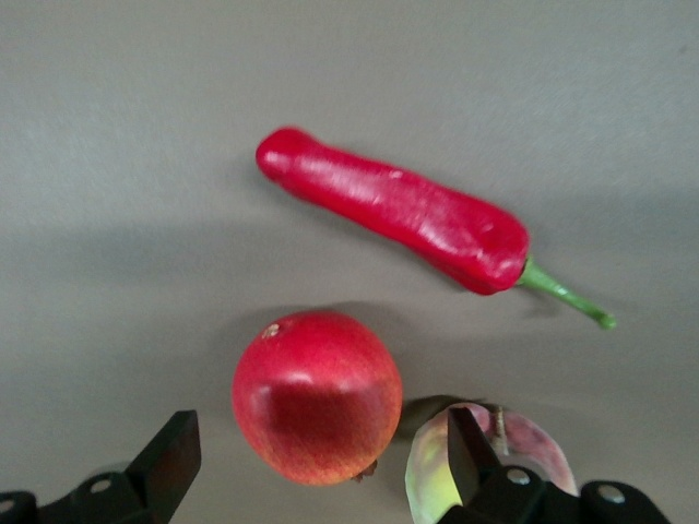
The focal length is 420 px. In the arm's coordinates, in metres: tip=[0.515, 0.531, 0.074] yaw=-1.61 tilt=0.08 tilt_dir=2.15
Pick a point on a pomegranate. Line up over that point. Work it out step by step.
Pomegranate: at (316, 394)
Spot straight below the gripper: (325, 414)
Gap right in the picture ≈ -0.003 m
Gap up in the picture ≈ 0.008 m
Picture right, in the arm's axes = (cos(yaw), sin(yaw)) = (cos(-1.61), sin(-1.61)) = (-0.039, -0.999)
Picture up, in the arm's axes = (-sin(yaw), cos(yaw)) = (0.999, -0.039)
Move = gap right × picture right + gap up × picture up = -0.003 × (-0.039, -0.999) + 0.008 × (0.999, -0.039) = (0.008, 0.003) m
Goal = tip + move = (0.515, 0.531) + (0.008, 0.003) = (0.523, 0.534) m
Distance to move = √(0.008² + 0.003²) = 0.009 m
Lined up before the move (within 0.02 m)? 0.009 < 0.02, so yes
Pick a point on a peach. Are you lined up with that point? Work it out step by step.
Peach: at (430, 480)
Spot straight below the gripper: (325, 414)
Gap right in the picture ≈ 0.045 m
Gap up in the picture ≈ -0.041 m
Picture right, in the arm's axes = (cos(yaw), sin(yaw)) = (cos(-1.61), sin(-1.61)) = (-0.039, -0.999)
Picture up, in the arm's axes = (-sin(yaw), cos(yaw)) = (0.999, -0.039)
Move = gap right × picture right + gap up × picture up = 0.045 × (-0.039, -0.999) + (-0.041) × (0.999, -0.039) = (-0.043, -0.043) m
Goal = tip + move = (0.515, 0.531) + (-0.043, -0.043) = (0.472, 0.488) m
Distance to move = √((-0.043)² + (-0.043)²) = 0.061 m
Lined up (within 0.02 m)? 0.061 ≥ 0.02, so no
